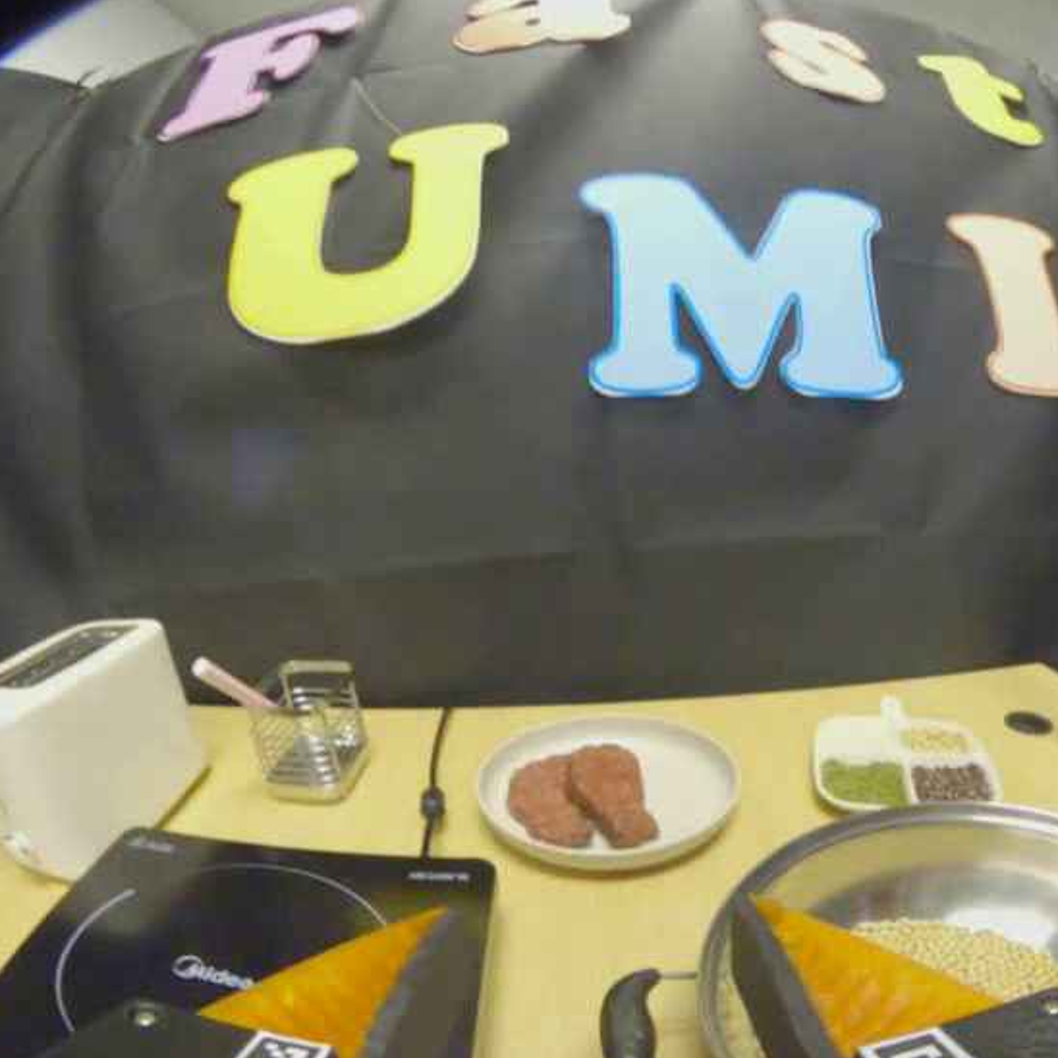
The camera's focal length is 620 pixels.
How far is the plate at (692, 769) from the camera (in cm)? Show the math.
Physical size ≈ 21.7 cm
Opposite edges: (477, 793), (738, 793)
Apparent size = 738 - 477 = 261 px
Depth = focal length * physical size / apparent size = 620 * 21.7 / 261 = 51.5 cm
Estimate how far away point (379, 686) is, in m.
0.689
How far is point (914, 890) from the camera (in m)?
0.305
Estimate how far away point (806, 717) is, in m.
0.635
